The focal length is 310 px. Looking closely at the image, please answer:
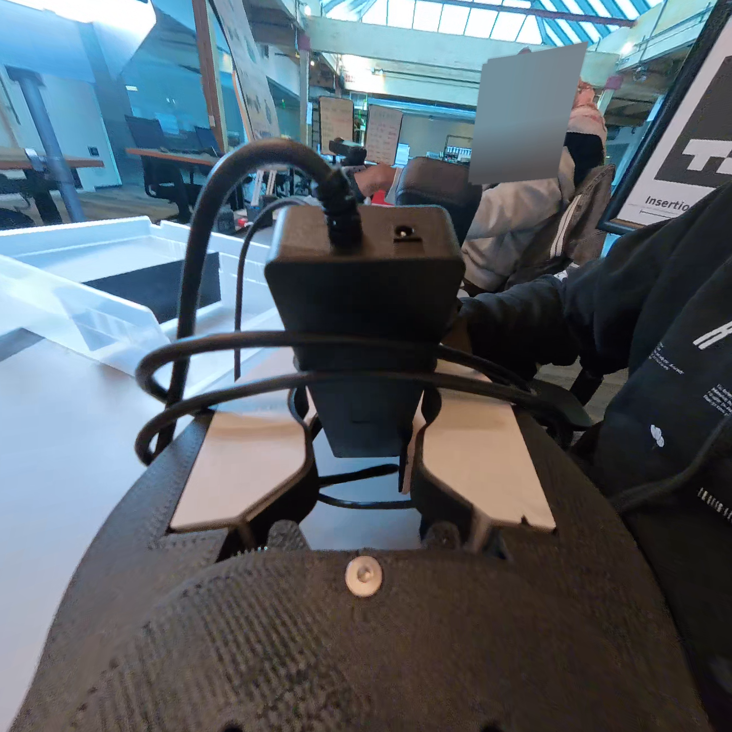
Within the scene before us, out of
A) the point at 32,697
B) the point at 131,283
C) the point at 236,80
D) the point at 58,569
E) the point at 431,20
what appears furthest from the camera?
the point at 431,20

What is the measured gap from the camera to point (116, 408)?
0.935 ft

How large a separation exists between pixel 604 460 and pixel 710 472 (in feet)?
0.230

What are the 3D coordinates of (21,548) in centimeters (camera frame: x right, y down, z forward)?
(-20.8, 11.0, 18.5)

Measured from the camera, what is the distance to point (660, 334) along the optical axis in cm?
27.8

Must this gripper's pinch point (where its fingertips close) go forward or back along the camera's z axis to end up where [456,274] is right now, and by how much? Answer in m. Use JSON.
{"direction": "back", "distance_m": 0.075}

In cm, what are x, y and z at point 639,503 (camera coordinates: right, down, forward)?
(18.7, 9.4, 21.1)

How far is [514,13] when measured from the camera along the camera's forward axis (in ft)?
15.426

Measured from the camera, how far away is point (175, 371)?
0.090m

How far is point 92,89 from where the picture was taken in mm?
4473

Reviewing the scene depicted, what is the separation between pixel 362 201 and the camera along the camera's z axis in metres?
0.904

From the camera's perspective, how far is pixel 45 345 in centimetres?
35.0

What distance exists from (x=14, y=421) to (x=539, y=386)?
624 millimetres

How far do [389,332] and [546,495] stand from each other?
0.053 metres

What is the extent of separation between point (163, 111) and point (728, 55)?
644.2 cm

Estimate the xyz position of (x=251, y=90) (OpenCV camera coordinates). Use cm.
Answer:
(-34.7, -83.6, 93.1)

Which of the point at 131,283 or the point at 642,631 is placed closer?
the point at 642,631

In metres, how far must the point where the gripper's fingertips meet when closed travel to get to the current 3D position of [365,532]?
0.145

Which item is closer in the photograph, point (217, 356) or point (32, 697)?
point (32, 697)

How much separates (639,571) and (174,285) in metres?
0.482

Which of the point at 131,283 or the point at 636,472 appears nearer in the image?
the point at 636,472

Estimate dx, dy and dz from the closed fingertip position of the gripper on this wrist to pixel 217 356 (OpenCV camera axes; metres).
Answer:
(-0.163, -0.002, 0.195)

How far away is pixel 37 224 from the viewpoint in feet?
6.981

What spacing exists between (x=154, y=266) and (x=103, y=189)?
654.5cm

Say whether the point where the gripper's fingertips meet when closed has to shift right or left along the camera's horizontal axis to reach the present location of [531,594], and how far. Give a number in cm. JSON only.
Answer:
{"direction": "right", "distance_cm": 2.6}

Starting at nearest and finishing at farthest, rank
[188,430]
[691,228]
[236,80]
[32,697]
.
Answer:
[32,697], [188,430], [691,228], [236,80]

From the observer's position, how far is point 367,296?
74mm
